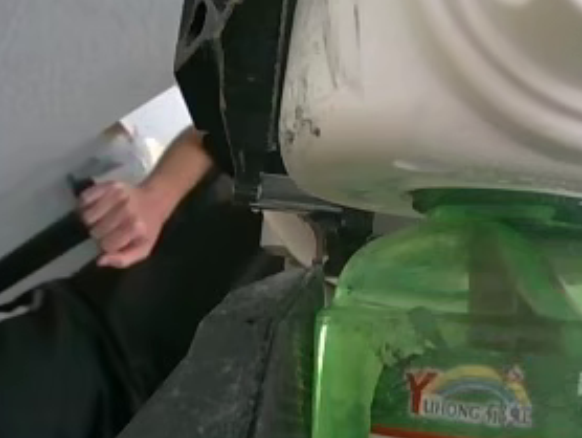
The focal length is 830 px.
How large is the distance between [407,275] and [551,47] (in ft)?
0.102

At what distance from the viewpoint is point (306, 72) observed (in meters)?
0.092

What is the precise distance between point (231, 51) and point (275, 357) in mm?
51

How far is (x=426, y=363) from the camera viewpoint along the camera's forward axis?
8.0cm

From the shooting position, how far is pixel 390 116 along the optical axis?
0.081 m

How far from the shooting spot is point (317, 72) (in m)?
0.090

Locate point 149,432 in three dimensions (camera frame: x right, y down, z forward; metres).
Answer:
(-0.012, 0.018, 0.072)

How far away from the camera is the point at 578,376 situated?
7.6 centimetres

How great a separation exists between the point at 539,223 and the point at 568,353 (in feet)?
0.053

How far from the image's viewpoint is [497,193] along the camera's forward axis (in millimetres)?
85

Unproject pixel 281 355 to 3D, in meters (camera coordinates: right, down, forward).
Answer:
(-0.001, 0.013, 0.080)

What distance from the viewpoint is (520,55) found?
67 mm

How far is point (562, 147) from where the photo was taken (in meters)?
0.072

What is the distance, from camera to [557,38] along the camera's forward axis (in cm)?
6.3

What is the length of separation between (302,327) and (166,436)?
2.2 centimetres

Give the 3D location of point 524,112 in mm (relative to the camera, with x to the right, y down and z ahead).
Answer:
(20, -9, 70)
